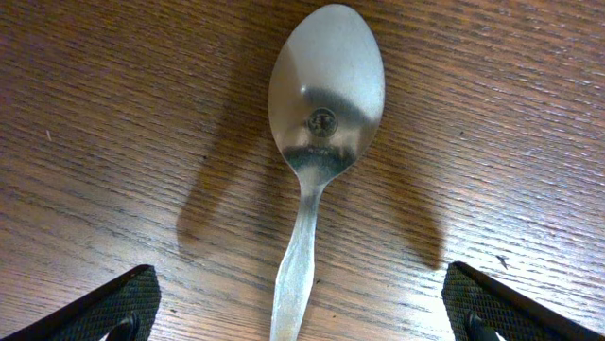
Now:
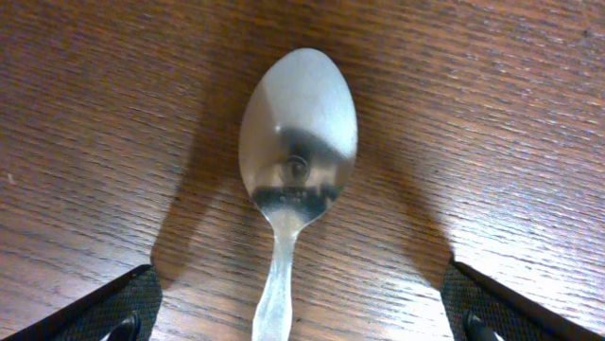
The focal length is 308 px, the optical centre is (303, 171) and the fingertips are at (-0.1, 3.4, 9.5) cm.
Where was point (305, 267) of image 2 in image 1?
[327, 228]
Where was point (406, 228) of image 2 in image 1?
[428, 191]
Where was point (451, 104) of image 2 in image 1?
[480, 63]
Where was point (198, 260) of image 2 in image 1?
[222, 219]
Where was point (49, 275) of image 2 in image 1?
[83, 230]
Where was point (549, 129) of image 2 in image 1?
[582, 89]
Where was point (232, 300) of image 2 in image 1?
[254, 260]
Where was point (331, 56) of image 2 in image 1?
[360, 12]
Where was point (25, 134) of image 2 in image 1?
[62, 92]
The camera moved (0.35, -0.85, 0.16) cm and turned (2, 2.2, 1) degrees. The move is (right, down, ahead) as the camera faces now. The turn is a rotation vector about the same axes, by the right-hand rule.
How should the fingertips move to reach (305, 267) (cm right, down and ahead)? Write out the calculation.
In image 1: (327, 228)
Lens distortion: small
Without the rotation = (327, 228) rotated by (-2, -2.2, -1) degrees = (316, 239)
Parallax in y = 239 - 267 = -28 px
Pixels from centre = 239 - 171 = 68 px
Depth = (focal length * move down - pixels from centre * move ahead) / parallax = (308 * (-0.85) - 68 * 0.16) / (-28) = (-261.8 - 10.88) / (-28) = -272.68 / (-28) = 9.7 cm
Right of the camera = (x - centre x) * depth / focal length = (305 - 303) * 9.7 / 308 = 0.1 cm
Down from the camera = (y - centre y) * depth / focal length = (267 - 171) * 9.7 / 308 = 3.0 cm
From the fingertips = (right, down, depth) - fingertips = (0.1, 3.0, 9.7) - (-0.1, 3.4, 9.5) = (0.2, -0.4, 0.2) cm
Between the fingers? yes
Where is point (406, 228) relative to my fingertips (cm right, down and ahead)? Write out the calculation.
In image 1: (428, 191)
Lens distortion: small
Without the rotation = (428, 191) rotated by (-2, -2.2, -1) degrees = (415, 199)
Parallax in y = 199 - 228 = -29 px
Pixels from centre = 199 - 171 = 28 px
Depth = (focal length * move down - pixels from centre * move ahead) / parallax = (308 * (-0.85) - 28 * 0.16) / (-29) = (-261.8 - 4.48) / (-29) = -266.28 / (-29) = 9.2 cm
Right of the camera = (x - centre x) * depth / focal length = (406 - 303) * 9.2 / 308 = 3.1 cm
Down from the camera = (y - centre y) * depth / focal length = (228 - 171) * 9.2 / 308 = 1.7 cm
From the fingertips = (right, down, depth) - fingertips = (3.1, 1.7, 9.2) - (-0.1, 3.4, 9.5) = (3.2, -1.7, -0.3) cm
Between the fingers? maybe
